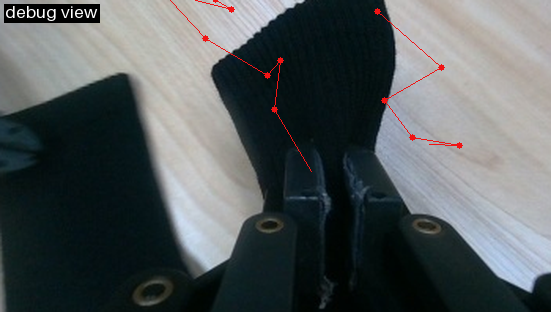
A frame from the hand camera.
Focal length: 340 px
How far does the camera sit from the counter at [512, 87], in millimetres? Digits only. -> 163
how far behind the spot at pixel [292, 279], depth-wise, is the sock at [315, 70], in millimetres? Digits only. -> 54
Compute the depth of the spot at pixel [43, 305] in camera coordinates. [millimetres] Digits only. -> 146
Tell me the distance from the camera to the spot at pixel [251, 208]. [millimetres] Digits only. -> 154
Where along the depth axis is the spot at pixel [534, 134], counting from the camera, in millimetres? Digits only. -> 155
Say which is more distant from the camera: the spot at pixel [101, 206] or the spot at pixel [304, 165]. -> spot at pixel [101, 206]
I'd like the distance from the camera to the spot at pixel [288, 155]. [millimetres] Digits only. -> 96
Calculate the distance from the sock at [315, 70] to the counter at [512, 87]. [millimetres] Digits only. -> 117
